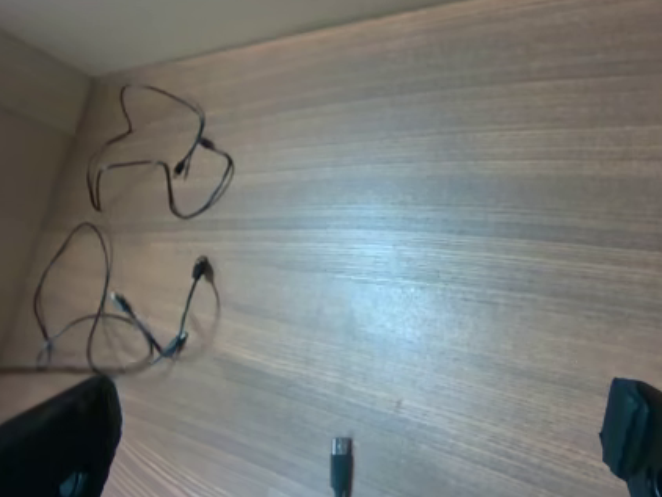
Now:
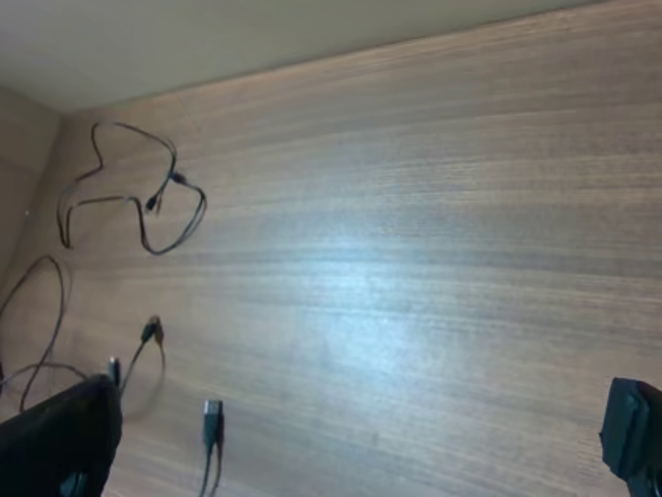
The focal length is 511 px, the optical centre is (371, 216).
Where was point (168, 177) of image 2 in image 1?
[196, 142]
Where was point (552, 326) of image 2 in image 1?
[585, 301]
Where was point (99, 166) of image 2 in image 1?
[128, 130]
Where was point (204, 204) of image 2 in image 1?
[232, 170]
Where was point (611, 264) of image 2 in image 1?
[649, 238]
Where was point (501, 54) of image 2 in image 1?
[540, 17]
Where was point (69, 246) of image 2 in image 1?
[100, 209]
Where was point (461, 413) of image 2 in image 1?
[487, 384]
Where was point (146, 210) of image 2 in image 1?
[174, 175]
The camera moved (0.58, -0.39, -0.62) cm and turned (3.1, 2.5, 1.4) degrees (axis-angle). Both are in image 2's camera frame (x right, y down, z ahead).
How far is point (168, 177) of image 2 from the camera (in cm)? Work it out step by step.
Match in image 1: (196, 142)
Lens distortion: small
Without the rotation = (196, 142) rotated by (-3.1, -2.5, -1.4) degrees = (170, 174)
Parallax in y = 174 - 177 = -3 px, too small to triangulate
Depth ~ 66.4 cm
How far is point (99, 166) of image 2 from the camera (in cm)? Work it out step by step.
Match in image 1: (128, 130)
Lens distortion: small
Without the rotation = (128, 130) rotated by (-3.1, -2.5, -1.4) degrees = (100, 163)
Parallax in y = 163 - 166 = -3 px, too small to triangulate
Depth ~ 76.4 cm
